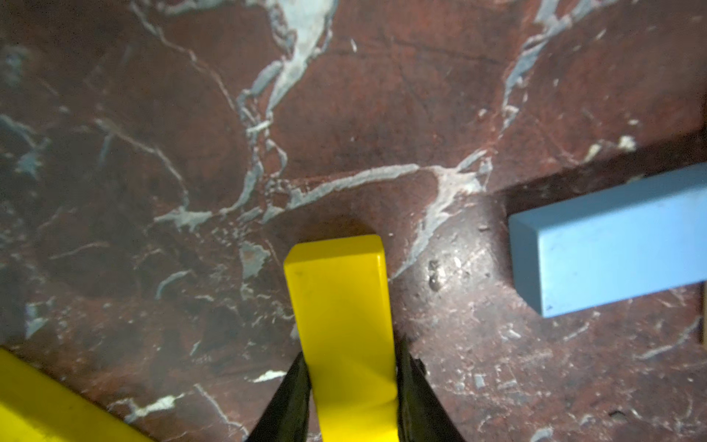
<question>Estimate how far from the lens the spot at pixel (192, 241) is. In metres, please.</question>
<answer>About 0.086 metres</answer>
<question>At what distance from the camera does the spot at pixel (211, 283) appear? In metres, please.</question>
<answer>About 0.091 metres</answer>
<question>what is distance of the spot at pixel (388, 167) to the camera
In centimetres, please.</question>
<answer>About 7.9 centimetres</answer>
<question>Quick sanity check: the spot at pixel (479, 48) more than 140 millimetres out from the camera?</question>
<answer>No</answer>
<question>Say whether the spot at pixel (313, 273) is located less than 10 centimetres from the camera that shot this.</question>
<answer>Yes</answer>
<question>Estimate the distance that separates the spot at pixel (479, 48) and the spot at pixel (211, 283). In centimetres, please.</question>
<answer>About 11.2 centimetres</answer>
